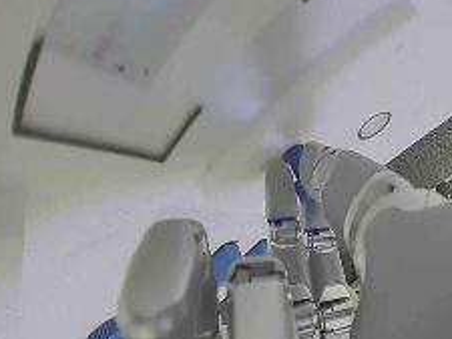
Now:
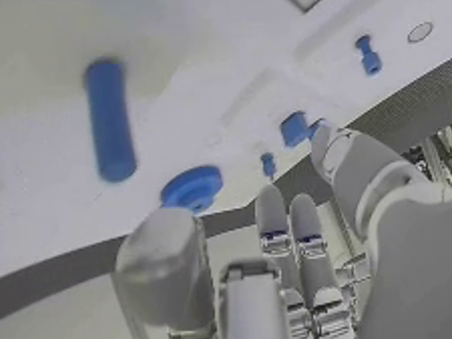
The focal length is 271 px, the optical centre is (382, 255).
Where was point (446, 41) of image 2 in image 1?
[411, 125]
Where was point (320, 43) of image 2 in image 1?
[232, 170]
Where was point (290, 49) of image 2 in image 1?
[189, 188]
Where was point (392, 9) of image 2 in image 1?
[330, 105]
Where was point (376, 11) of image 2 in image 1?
[306, 113]
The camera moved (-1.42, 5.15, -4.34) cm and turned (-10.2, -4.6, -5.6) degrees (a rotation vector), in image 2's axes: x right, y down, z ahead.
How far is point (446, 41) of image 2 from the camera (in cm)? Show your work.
In image 1: (411, 125)
Lens distortion: too large to triangulate
Depth by eye ≈ 21.4 cm
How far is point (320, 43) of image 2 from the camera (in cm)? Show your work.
In image 1: (232, 170)
Lens distortion: too large to triangulate
Depth by eye ≈ 14.5 cm
